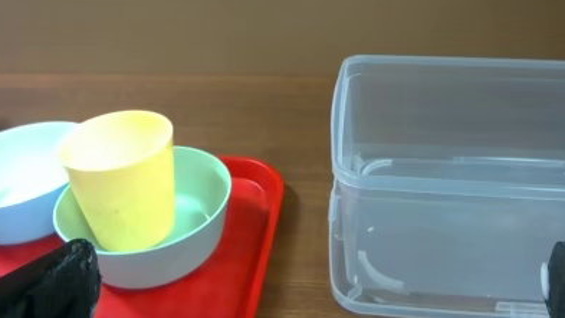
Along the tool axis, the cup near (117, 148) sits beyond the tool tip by 20 cm.
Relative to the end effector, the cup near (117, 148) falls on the left.
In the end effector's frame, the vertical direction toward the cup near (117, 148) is down.
